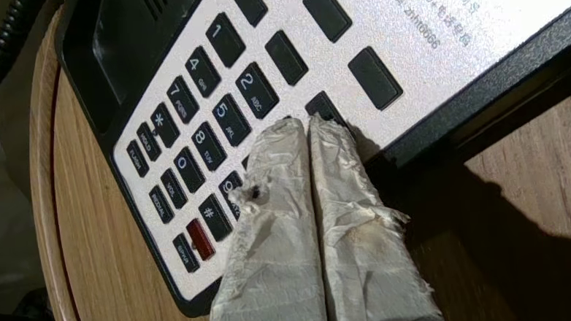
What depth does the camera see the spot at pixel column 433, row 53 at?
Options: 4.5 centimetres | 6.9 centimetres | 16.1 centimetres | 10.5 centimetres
10.5 centimetres
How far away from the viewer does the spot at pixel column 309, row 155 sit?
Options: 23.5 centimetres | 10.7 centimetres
10.7 centimetres
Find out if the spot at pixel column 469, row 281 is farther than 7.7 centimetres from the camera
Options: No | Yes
Yes
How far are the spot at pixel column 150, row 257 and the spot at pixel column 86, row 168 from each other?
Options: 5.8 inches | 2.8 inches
2.8 inches
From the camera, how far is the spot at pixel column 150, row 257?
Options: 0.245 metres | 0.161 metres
0.245 metres
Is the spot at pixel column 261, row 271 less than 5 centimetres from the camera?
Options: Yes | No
No
